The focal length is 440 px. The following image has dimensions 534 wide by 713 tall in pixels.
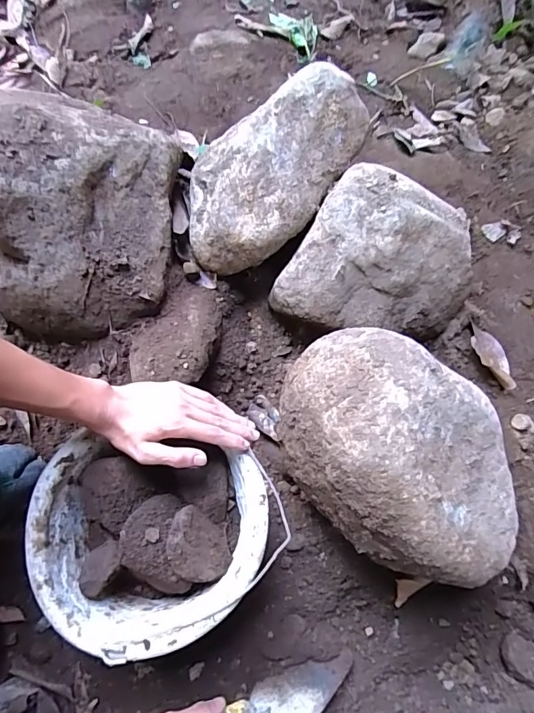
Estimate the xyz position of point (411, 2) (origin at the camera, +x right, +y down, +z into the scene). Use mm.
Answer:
(293, -718, 890)

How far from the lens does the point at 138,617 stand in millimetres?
469

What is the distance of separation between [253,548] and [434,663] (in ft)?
1.040

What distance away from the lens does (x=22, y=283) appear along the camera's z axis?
56.9 cm

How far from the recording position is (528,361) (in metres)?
0.614

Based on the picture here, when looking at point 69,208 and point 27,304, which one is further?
point 27,304

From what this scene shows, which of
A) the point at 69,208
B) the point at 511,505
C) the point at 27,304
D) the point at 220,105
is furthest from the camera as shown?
the point at 220,105

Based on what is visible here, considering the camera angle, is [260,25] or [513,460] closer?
[513,460]

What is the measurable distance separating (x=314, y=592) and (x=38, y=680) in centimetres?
33.8

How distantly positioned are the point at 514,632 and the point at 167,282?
2.052 feet

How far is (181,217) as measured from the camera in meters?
0.638

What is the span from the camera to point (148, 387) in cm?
49.1

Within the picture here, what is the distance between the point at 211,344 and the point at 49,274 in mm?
223

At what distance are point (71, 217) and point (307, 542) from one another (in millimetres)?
506

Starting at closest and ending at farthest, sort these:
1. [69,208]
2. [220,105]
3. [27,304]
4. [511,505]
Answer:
[511,505] → [69,208] → [27,304] → [220,105]

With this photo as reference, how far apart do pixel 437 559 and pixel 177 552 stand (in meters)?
0.254

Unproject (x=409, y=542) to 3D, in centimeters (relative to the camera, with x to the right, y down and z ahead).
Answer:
(13.3, 17.3, 41.0)

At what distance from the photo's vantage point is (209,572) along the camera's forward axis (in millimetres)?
467

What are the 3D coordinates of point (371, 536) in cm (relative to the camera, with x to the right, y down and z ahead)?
(10.5, 18.1, 44.2)

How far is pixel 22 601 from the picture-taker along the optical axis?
541 mm

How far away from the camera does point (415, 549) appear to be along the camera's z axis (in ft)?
1.349

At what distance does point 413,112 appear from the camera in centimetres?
77.4
